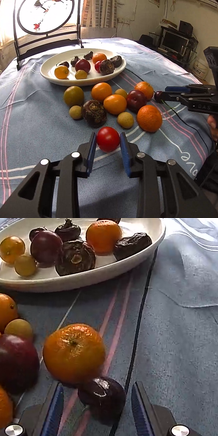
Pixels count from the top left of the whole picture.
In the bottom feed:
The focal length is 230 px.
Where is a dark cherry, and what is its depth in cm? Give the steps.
Location: (102, 398)
Endpoints: (90, 409), (119, 384)
Span in the image = √((119 - 90)² + (409 - 384)²) = 38 px
Physical span ≈ 2.3 cm
Depth = focal length · physical span / span in the image = 230 · 2.3 / 38 = 13.9 cm
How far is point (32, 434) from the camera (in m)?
0.079
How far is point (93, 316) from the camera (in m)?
0.211
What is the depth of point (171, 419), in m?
0.090
